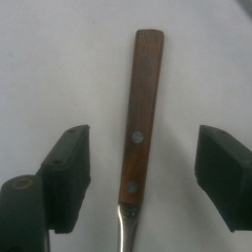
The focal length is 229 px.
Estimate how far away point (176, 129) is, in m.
0.133
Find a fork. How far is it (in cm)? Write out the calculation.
Pixel: (140, 120)
Edges: (124, 139), (151, 142)
Apparent size = √((151 - 124)² + (142 - 139)²) = 27 px
Actual size ≈ 1.4 cm
Distance from the camera = focal length × actual size / apparent size = 229 × 1.4 / 27 = 11.9 cm
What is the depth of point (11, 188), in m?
0.064
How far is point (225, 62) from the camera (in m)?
0.133
